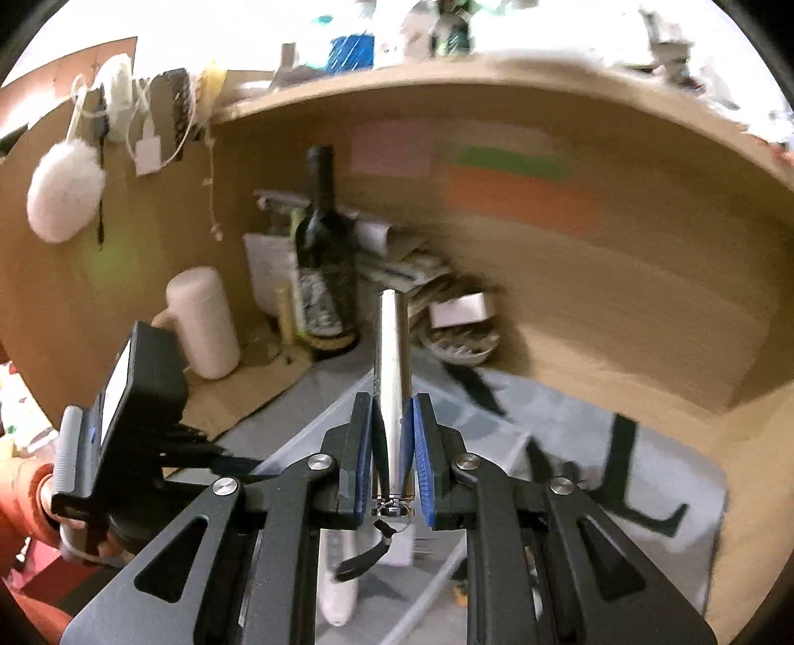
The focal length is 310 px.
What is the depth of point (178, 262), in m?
0.349
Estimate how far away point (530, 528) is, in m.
0.061
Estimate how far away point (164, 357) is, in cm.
12.1
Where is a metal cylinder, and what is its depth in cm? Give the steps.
Pixel: (392, 411)
Opposite edges: (373, 402), (411, 402)
Span in pixels = 411 - 373 = 38 px
Real span ≈ 1.4 cm
Distance from the camera = focal length · real span / span in pixels = 310 · 1.4 / 38 = 11.4 cm
